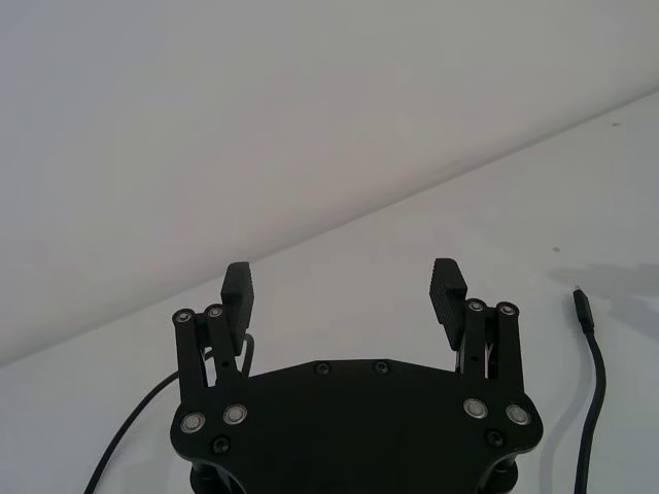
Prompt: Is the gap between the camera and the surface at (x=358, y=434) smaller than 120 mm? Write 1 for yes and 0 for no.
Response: 1

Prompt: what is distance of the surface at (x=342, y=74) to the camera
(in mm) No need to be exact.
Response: 435

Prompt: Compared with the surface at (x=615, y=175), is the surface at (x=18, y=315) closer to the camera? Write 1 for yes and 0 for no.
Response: 1

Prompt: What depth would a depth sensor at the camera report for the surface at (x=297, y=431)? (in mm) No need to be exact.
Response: 97

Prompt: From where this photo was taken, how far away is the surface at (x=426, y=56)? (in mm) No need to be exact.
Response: 474

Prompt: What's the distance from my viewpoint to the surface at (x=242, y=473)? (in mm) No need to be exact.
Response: 88

